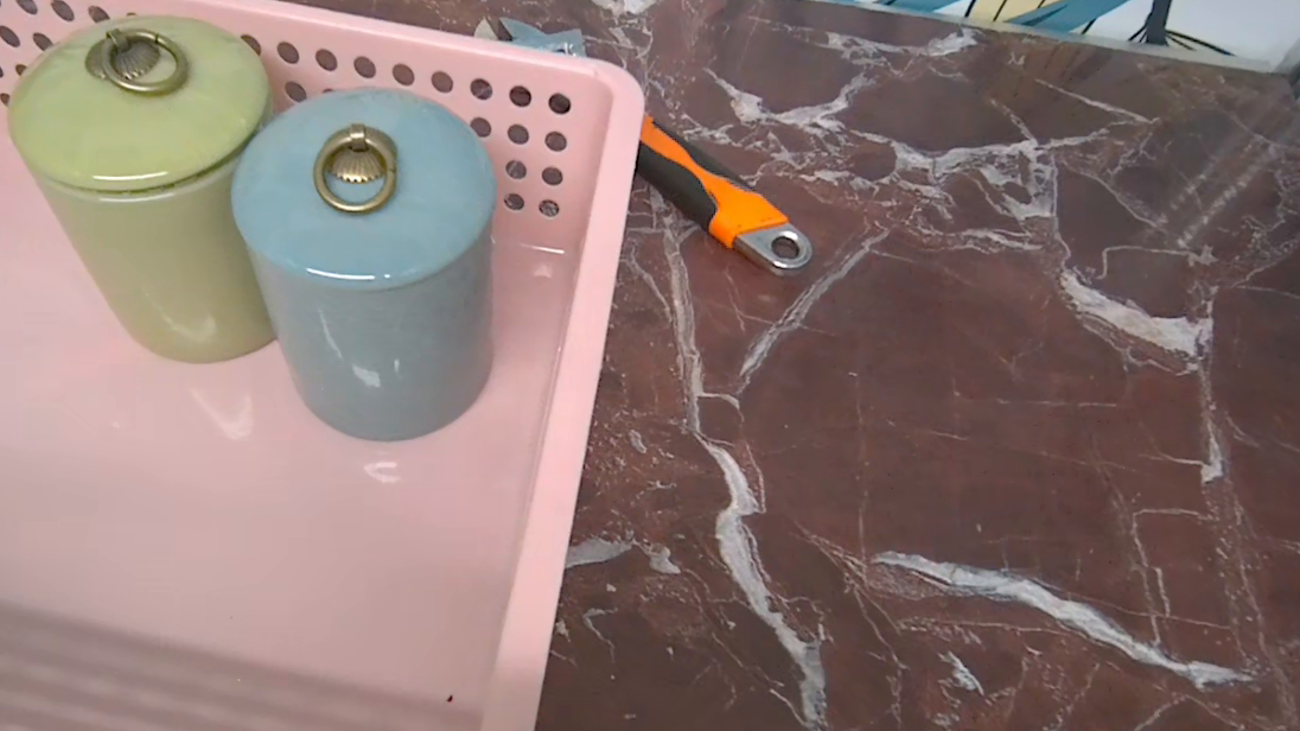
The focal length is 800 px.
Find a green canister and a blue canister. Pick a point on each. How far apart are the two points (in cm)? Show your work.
Green canister: at (139, 105), depth ≈ 24.2 cm
Blue canister: at (359, 194), depth ≈ 23.1 cm
Offset across the image ≈ 7.5 cm
Depth offset = 24.2 - 23.1 = 1.1 cm
Total distance = √(offset across the image² + depth offset²) = √(7.5² + 1.1²) = 7.6 cm
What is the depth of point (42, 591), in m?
0.27
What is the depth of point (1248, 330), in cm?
35.7
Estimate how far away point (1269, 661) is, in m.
0.28
